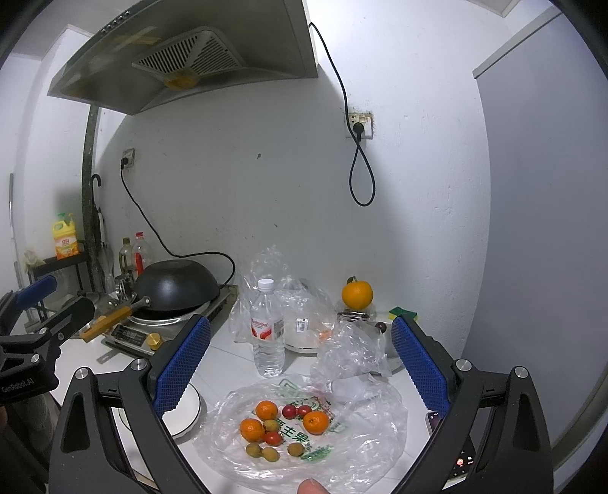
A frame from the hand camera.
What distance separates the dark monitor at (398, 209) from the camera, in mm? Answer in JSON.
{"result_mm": null}
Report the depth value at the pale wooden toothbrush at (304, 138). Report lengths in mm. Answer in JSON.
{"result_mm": null}
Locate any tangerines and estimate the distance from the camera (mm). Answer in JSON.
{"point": [267, 410], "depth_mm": 337}
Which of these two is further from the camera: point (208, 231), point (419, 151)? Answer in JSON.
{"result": "point (208, 231)"}
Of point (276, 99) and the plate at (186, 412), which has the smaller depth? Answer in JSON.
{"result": "plate at (186, 412)"}
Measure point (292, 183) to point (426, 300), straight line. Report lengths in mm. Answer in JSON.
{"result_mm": 623}
